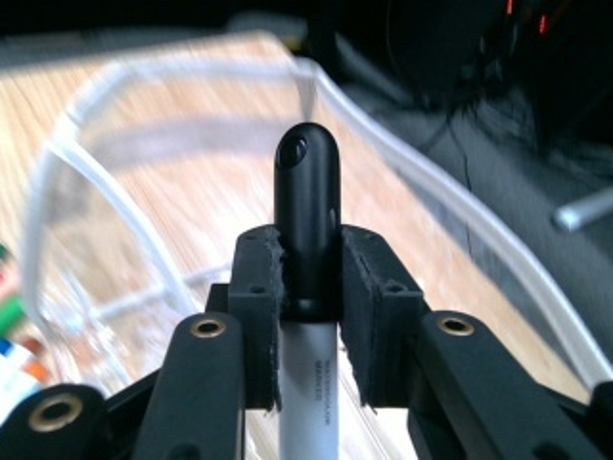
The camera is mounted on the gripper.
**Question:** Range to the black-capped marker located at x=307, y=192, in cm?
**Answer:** 9.8 centimeters

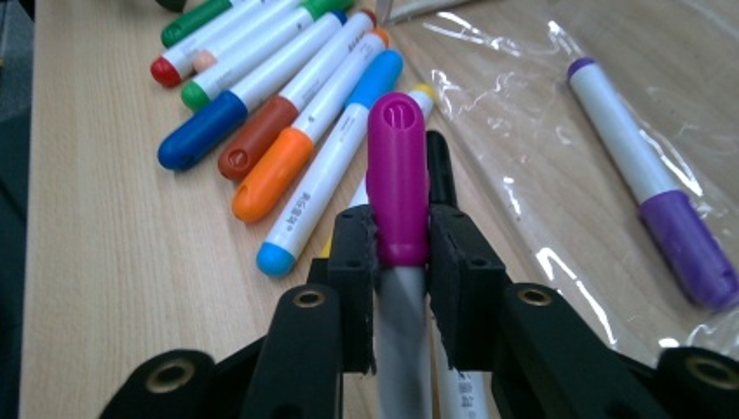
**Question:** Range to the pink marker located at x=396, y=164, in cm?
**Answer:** 10.2 centimeters

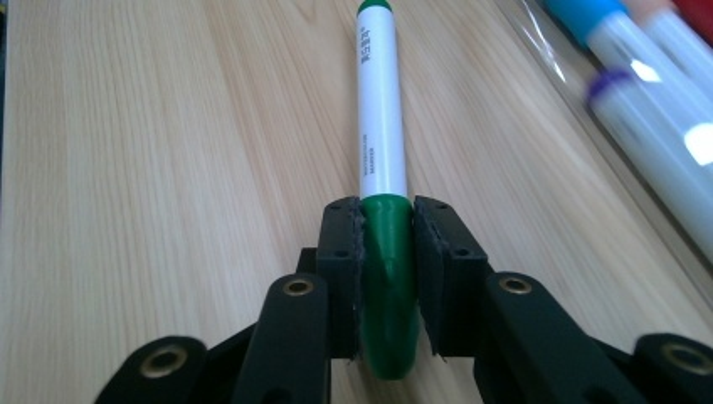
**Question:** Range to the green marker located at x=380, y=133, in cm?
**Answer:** 10.0 centimeters

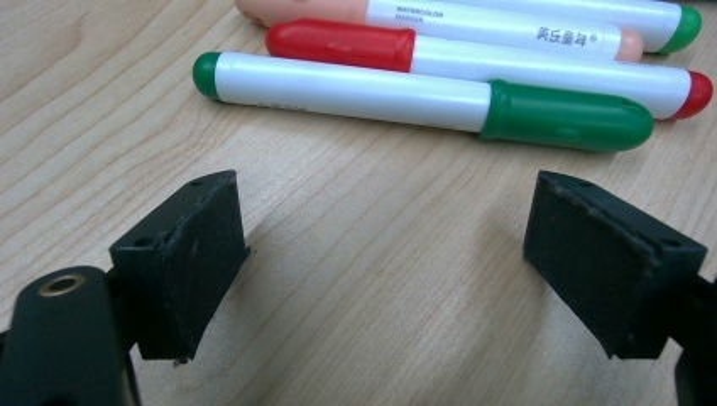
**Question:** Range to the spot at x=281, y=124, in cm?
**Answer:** 11.8 centimeters

